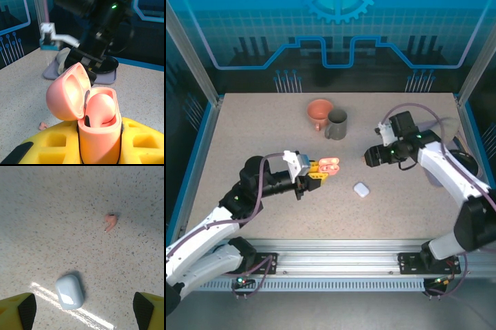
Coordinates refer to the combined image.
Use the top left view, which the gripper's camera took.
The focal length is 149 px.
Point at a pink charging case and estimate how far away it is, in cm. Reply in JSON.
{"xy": [101, 133], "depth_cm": 6.2}
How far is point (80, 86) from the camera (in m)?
0.085
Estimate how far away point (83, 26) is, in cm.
78.1
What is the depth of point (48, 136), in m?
0.066
